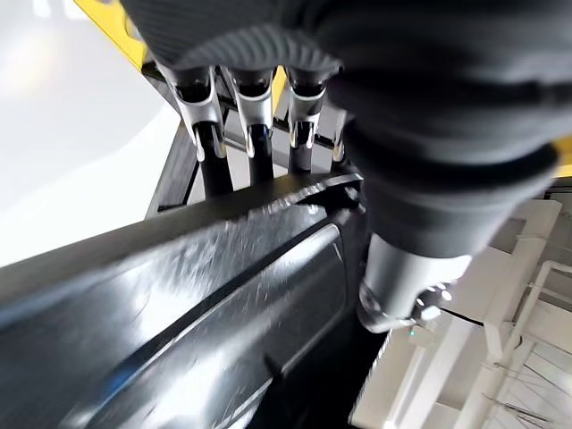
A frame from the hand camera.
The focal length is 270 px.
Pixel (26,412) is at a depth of 3 inches.
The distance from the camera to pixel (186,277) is 4 inches.
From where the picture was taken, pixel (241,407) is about 6 inches away.
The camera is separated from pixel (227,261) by 4 inches.
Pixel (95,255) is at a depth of 3 inches.
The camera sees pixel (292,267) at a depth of 5 inches.
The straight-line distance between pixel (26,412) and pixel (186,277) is 2 inches.
